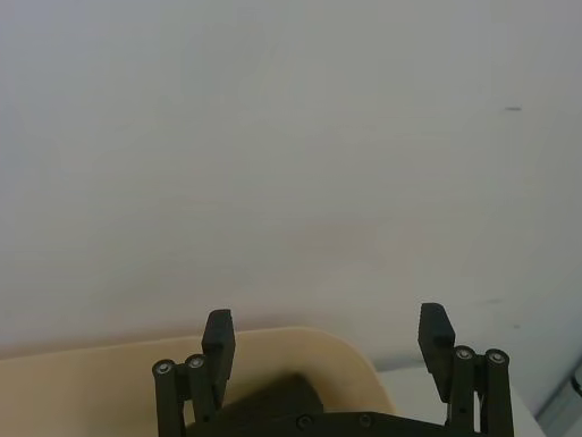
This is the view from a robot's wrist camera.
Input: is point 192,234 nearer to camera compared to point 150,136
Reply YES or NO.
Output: NO
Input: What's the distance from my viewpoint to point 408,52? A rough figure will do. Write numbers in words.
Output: Twenty-two centimetres
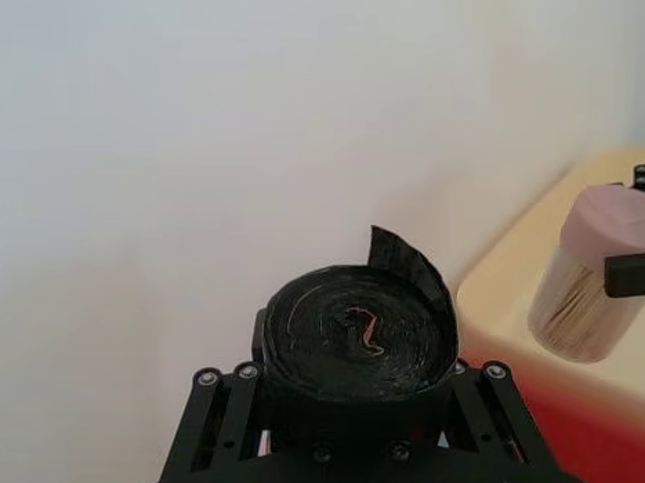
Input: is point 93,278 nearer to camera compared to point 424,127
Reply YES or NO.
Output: YES
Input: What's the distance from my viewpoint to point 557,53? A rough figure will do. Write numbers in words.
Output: Fifty-two centimetres
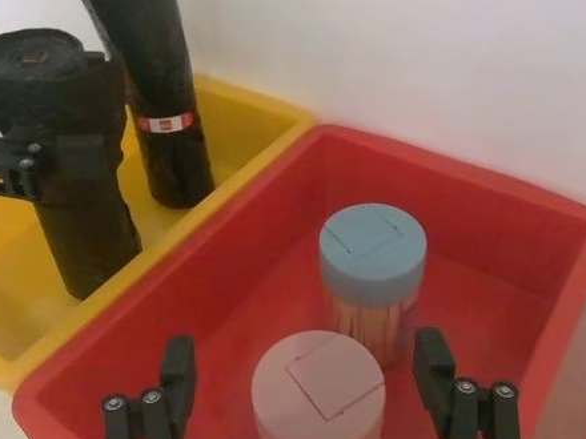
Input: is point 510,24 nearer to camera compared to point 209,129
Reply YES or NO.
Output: YES
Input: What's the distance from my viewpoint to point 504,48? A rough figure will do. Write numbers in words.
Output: Twenty-six centimetres
